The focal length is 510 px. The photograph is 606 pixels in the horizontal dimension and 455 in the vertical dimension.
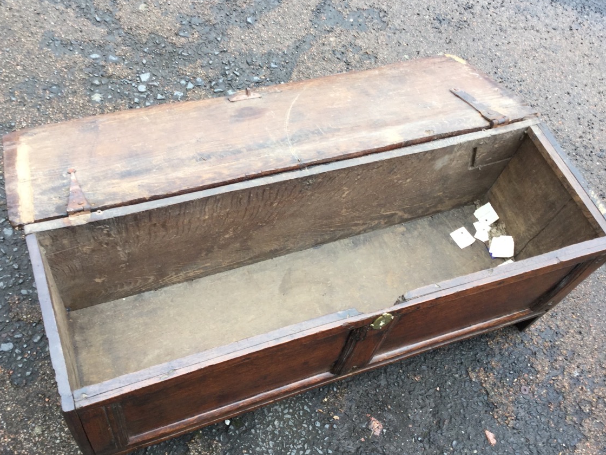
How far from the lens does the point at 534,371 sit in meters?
3.04

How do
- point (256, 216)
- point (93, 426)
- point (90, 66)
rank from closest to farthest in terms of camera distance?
point (93, 426) → point (256, 216) → point (90, 66)

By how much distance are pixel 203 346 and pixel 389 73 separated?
6.01ft

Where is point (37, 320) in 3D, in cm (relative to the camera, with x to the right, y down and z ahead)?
(-142, 50, 271)

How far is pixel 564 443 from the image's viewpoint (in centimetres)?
281

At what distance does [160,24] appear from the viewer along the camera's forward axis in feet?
13.7

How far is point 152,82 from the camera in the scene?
3.85 metres

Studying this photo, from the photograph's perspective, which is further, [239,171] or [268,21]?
[268,21]

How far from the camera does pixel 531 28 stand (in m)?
5.16

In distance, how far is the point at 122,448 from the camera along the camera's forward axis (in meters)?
2.16

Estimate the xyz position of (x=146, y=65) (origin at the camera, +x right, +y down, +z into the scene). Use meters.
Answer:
(-1.20, -1.23, 3.92)

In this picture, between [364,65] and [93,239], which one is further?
[364,65]

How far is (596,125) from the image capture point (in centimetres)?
447

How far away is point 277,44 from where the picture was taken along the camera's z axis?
170 inches

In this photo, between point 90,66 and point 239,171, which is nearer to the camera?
point 239,171

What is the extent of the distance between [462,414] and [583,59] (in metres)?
3.89

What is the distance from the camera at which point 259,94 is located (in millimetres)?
2715

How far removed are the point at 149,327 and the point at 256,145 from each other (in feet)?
3.51

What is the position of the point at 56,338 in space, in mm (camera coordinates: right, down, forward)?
(-872, 394, 1794)

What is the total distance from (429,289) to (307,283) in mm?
889

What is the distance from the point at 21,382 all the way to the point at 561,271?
2.74 metres

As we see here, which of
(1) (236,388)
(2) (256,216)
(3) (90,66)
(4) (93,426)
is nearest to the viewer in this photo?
(4) (93,426)

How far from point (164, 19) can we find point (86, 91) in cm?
98
